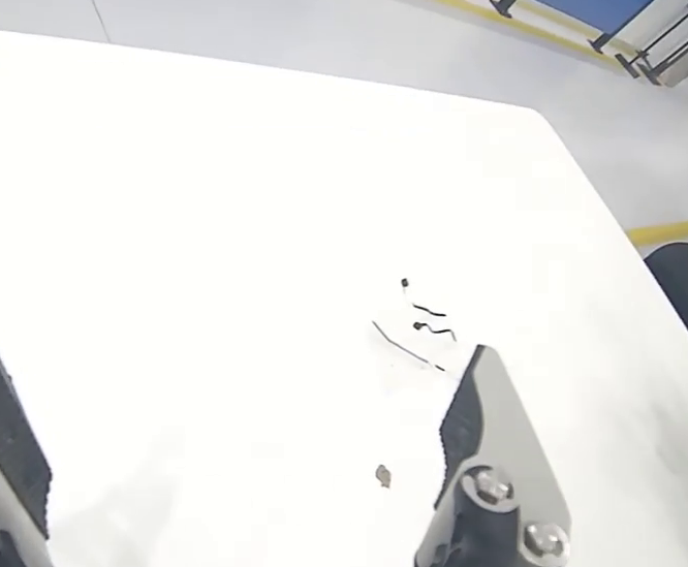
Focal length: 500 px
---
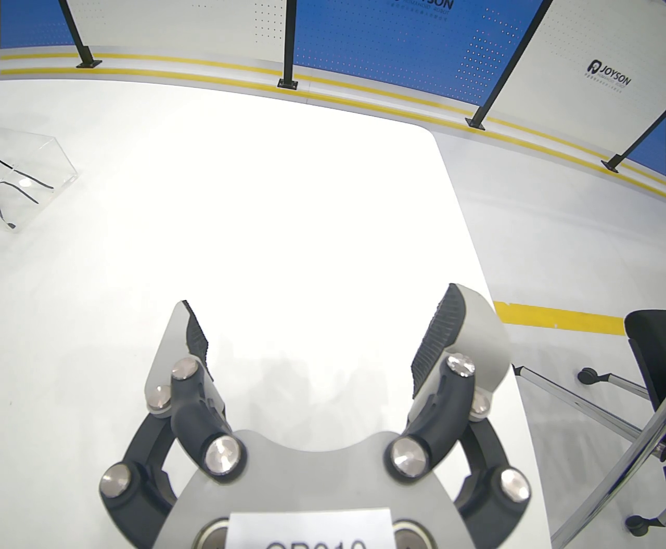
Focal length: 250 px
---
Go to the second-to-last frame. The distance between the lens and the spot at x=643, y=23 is 4.26 m.
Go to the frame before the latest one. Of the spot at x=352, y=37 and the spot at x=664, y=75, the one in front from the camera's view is the spot at x=352, y=37.
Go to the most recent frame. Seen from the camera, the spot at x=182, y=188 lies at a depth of 0.27 m.
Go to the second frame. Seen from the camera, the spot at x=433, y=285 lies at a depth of 0.24 m.
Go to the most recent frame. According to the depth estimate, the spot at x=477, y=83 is 1.77 m from the camera.
